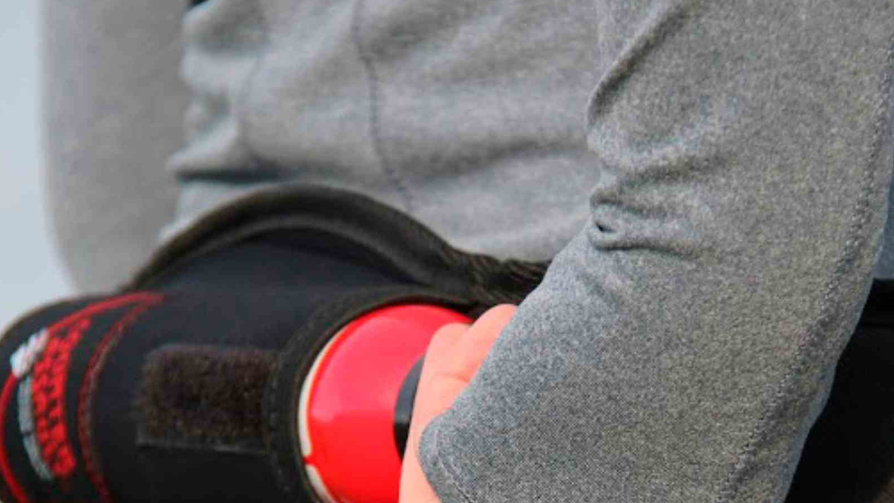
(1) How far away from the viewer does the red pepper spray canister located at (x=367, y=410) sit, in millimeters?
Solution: about 523 mm
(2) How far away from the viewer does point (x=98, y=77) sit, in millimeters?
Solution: about 737 mm
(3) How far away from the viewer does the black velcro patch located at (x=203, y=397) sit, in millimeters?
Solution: about 558 mm
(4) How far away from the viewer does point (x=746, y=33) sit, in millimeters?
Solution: about 406 mm
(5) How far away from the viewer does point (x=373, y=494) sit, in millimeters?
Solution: about 528 mm
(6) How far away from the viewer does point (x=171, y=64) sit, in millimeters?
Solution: about 736 mm
